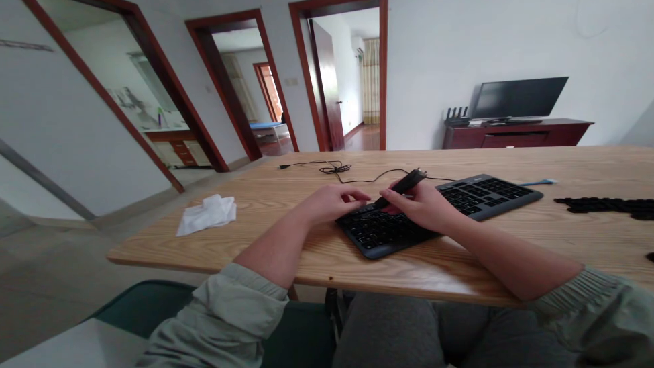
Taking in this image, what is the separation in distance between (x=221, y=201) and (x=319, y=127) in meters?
2.545

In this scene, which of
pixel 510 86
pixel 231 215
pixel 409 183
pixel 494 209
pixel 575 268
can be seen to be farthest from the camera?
pixel 510 86

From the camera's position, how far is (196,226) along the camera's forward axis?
1.464 feet

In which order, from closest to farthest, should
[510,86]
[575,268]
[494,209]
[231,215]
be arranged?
[575,268], [494,209], [231,215], [510,86]

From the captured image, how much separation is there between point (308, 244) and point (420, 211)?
19.5cm

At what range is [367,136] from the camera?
243.22 inches

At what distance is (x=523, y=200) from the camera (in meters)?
0.373

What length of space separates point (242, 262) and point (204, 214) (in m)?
0.276

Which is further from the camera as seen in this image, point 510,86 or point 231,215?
point 510,86

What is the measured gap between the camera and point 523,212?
346 millimetres

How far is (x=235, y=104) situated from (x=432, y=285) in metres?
3.477

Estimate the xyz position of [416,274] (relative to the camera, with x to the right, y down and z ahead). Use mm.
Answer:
(122, 163, 255)

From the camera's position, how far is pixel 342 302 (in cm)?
52.4

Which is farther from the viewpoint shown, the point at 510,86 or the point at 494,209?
the point at 510,86

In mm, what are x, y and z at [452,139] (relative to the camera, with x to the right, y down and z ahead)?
(1307, -611, 2075)

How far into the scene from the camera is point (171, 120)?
3.356 m

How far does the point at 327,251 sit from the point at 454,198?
29.7cm

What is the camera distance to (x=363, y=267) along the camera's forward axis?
27.9cm

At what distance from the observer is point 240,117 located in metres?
3.106

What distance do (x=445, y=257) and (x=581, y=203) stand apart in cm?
33.7

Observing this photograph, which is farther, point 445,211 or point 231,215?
point 231,215

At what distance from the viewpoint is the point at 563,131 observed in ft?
5.818

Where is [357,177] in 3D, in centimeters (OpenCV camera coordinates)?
(9.3, -2.6, 60.7)
